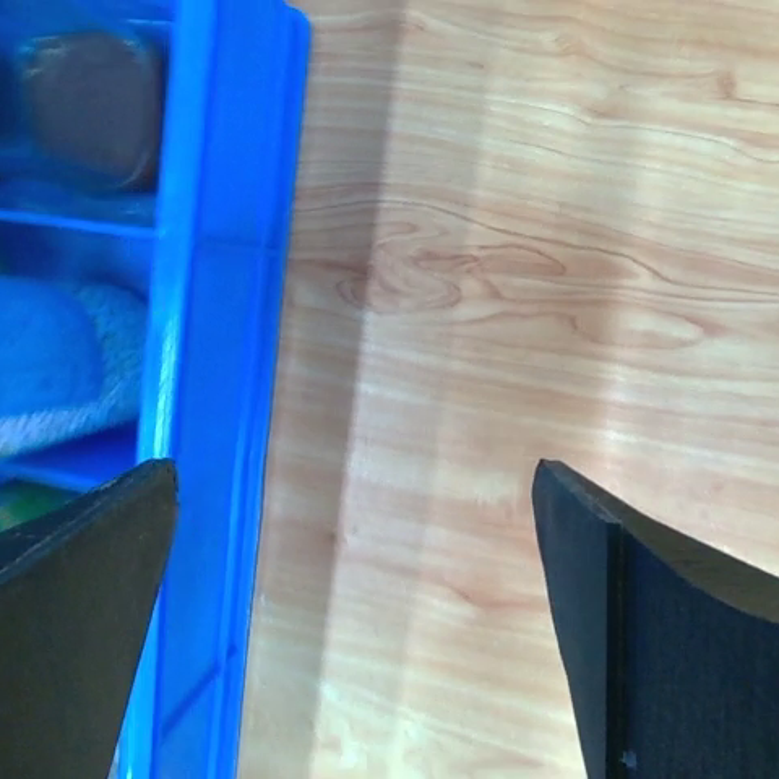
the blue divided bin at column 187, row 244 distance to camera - 18 cm.
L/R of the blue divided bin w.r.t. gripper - Left.
